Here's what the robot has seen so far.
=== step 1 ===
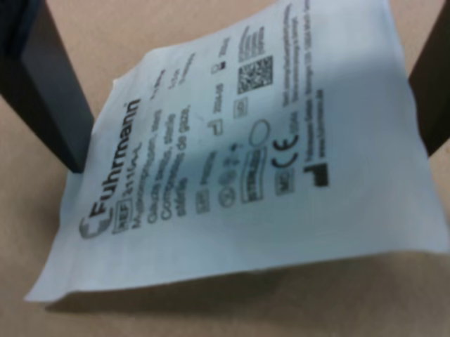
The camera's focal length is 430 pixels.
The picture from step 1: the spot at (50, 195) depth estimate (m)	0.117
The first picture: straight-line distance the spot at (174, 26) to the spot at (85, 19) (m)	0.032
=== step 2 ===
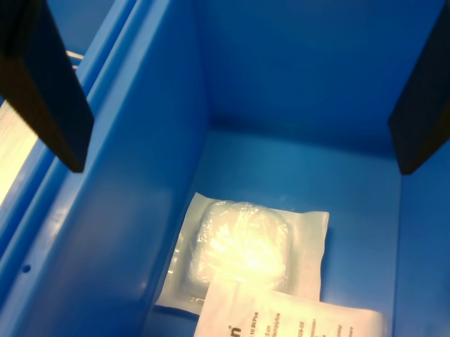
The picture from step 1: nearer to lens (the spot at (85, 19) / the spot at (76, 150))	spot at (76, 150)
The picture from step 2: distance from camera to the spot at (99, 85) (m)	0.174
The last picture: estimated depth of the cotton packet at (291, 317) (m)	0.228
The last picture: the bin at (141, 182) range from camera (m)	0.208
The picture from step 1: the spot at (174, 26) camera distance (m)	0.156
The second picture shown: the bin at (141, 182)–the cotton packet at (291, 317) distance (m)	0.105
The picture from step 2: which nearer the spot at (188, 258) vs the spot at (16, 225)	spot at (16, 225)
